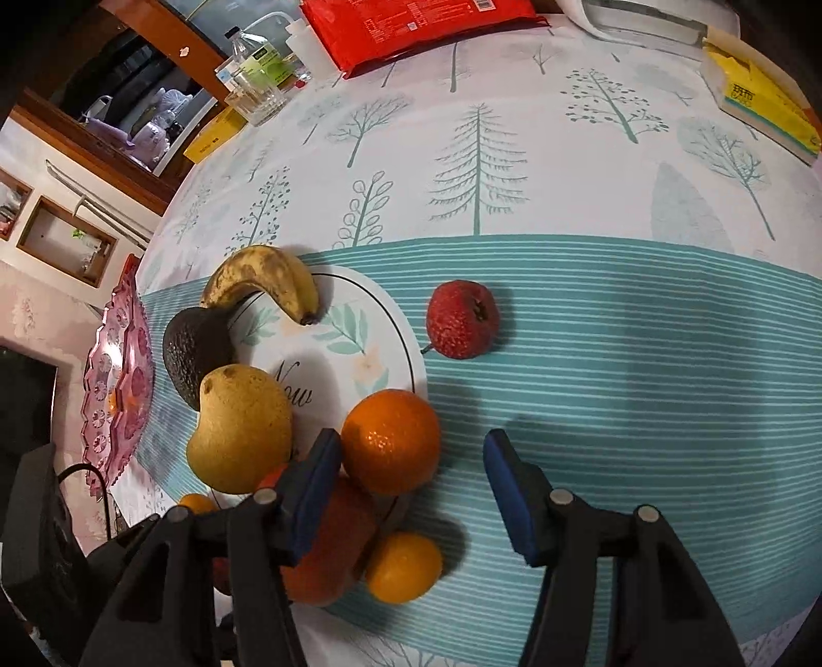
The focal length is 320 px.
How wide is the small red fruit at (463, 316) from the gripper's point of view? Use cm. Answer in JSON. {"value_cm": 3.1}
